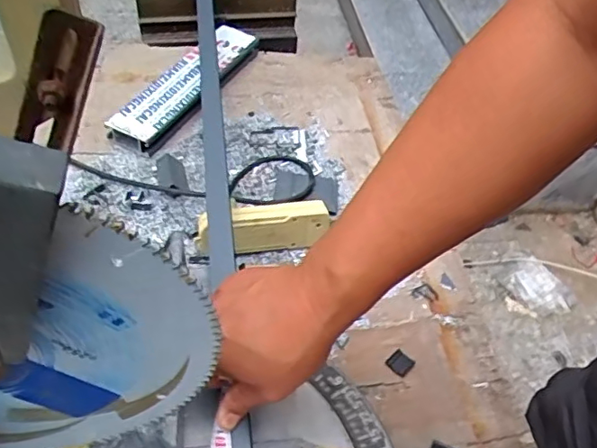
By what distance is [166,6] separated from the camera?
3.503 ft

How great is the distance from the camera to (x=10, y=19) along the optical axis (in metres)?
0.237

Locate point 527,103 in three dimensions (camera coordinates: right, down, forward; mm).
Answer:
(129, -68, 323)

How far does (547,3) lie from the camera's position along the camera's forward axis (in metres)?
0.315

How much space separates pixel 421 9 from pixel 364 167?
70.01 inches

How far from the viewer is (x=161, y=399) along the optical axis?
337 millimetres

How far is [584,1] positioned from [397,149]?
0.449 ft

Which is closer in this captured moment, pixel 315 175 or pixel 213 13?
pixel 315 175

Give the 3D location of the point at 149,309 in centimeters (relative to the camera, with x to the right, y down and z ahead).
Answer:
(-7.0, 4.0, 26.8)

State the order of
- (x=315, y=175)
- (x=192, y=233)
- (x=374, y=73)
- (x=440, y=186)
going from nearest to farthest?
(x=440, y=186) < (x=192, y=233) < (x=315, y=175) < (x=374, y=73)

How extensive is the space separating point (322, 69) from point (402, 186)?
70.8 cm

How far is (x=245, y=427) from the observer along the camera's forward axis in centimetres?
47.7

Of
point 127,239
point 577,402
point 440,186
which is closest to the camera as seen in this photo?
point 127,239

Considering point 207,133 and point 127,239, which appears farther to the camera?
point 207,133

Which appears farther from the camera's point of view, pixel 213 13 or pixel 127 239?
pixel 213 13

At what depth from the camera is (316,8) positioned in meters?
2.675

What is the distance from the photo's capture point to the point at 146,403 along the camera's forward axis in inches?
13.32

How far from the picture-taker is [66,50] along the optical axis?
0.793ft

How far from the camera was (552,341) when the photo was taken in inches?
57.77

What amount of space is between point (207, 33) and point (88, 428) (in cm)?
84.7

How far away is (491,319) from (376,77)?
31.91 inches

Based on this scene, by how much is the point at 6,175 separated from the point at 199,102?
2.422 ft

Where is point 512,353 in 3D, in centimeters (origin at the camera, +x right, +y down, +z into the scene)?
(54.3, 32.9, 145.2)
